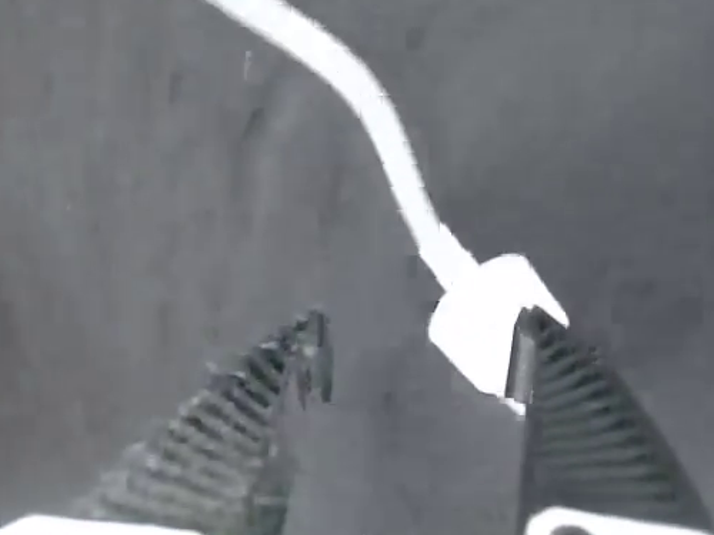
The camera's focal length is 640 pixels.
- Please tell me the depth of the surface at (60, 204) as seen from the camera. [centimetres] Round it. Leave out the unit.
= 15
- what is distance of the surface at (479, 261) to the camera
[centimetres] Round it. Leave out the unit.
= 14
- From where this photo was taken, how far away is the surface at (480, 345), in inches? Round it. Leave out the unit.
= 6
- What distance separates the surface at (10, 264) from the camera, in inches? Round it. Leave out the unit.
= 6
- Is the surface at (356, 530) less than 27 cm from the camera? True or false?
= True.
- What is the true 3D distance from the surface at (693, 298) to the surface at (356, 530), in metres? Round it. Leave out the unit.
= 0.10
